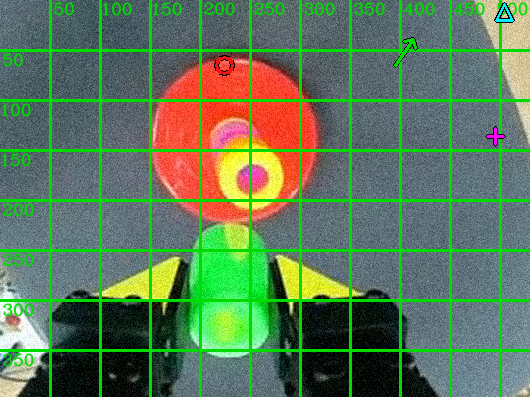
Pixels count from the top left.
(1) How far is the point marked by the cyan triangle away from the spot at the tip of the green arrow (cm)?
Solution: 111.2 cm
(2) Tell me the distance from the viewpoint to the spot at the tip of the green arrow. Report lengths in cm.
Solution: 41.7 cm
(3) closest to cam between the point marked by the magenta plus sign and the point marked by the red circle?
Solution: the point marked by the red circle
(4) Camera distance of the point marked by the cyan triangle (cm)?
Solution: 114.7 cm
